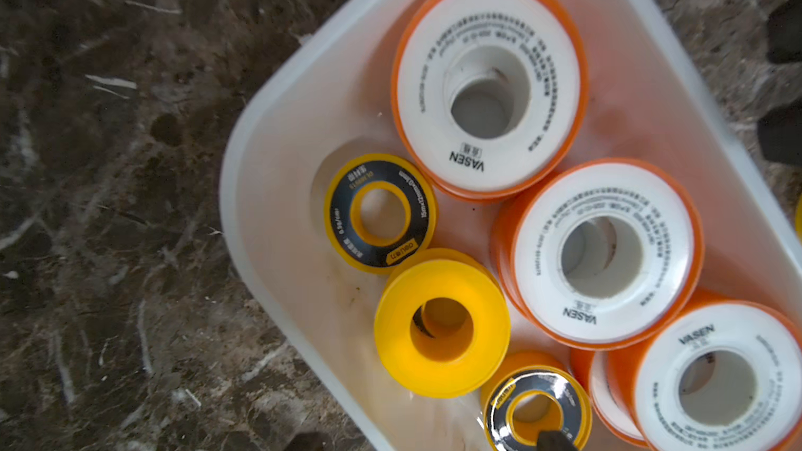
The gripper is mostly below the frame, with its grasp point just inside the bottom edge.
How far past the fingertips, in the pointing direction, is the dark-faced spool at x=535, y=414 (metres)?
0.070 m.
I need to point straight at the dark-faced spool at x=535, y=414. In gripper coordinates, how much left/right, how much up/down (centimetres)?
Move the gripper 5.8 cm to the right and 7.3 cm down.
